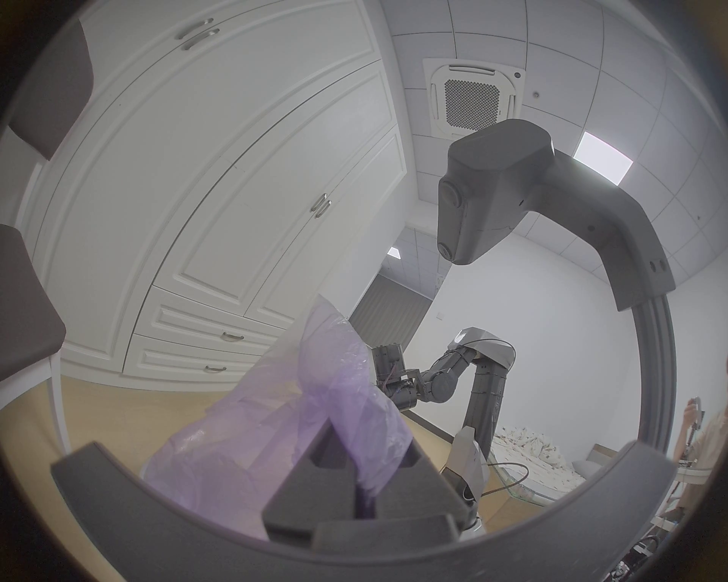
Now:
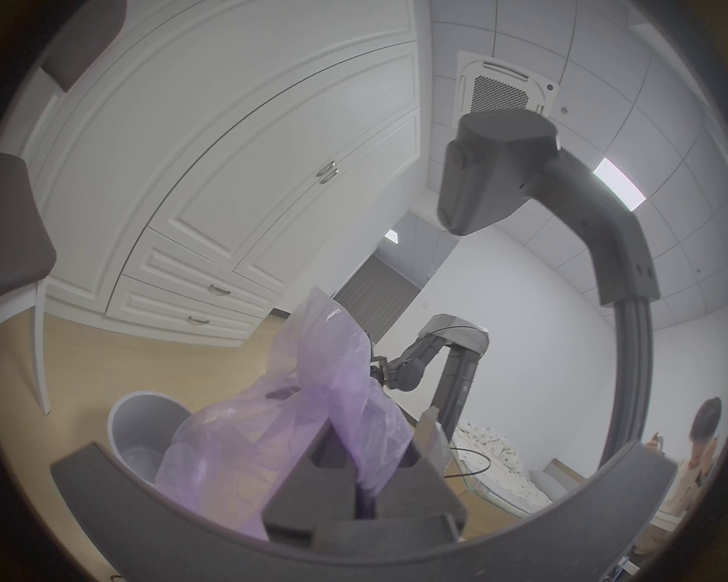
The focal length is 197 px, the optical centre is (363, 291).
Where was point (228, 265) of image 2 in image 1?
[237, 311]
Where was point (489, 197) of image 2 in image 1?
[492, 226]
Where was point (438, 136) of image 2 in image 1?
[420, 148]
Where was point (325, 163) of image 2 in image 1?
[316, 197]
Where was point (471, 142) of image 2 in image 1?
[464, 176]
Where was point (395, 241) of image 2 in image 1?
[397, 257]
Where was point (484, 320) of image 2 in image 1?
[500, 320]
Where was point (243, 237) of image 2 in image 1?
[248, 282]
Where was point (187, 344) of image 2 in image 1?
[208, 392]
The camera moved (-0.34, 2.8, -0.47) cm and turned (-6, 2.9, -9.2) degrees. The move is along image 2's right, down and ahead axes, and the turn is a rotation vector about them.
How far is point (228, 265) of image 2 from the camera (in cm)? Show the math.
Match in image 1: (237, 311)
Lens distortion: too large to triangulate
Estimated depth ≈ 71.0 cm
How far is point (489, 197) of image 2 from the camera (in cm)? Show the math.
Match in image 1: (492, 226)
Lens distortion: too large to triangulate
Estimated depth ≈ 12.5 cm
